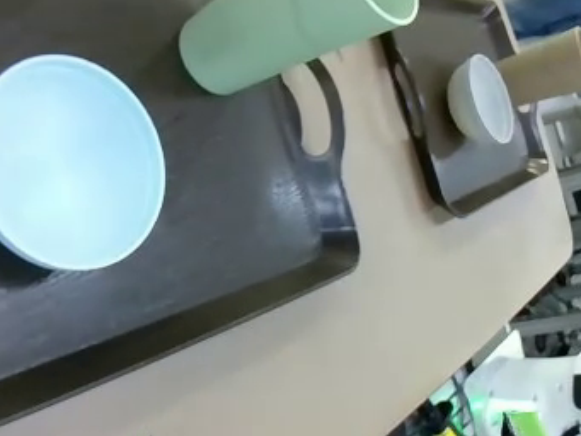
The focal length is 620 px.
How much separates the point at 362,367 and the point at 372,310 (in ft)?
0.201

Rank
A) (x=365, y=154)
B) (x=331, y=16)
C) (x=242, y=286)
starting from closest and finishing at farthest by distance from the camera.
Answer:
(x=331, y=16), (x=242, y=286), (x=365, y=154)

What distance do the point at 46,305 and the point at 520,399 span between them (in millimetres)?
909

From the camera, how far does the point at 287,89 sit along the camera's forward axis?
0.572 meters

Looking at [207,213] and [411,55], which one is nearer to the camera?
[207,213]

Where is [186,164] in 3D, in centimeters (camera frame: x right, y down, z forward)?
(-8.0, -4.1, 46.9)

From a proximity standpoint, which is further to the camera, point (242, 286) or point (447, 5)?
point (447, 5)

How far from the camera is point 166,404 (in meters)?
0.407

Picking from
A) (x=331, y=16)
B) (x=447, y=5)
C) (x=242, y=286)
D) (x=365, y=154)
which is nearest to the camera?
(x=331, y=16)

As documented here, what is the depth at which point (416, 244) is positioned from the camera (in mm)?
716

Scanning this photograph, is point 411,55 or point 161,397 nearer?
point 161,397

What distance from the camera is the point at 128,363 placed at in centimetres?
36.3

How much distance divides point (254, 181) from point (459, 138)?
36.2cm

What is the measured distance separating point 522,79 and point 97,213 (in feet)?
2.266

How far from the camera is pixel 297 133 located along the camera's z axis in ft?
1.872

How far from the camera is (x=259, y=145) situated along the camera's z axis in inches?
21.58

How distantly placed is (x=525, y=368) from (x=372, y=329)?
56.0cm

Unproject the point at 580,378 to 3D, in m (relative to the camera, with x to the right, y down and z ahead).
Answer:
(0.496, 0.275, 0.956)

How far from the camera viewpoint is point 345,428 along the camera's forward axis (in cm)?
56.2

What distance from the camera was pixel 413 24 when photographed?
76.5 cm

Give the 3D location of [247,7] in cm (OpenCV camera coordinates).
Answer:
(-2.7, -13.5, 38.2)

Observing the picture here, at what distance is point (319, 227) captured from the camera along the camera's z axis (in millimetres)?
573

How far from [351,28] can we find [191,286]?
8.32 inches
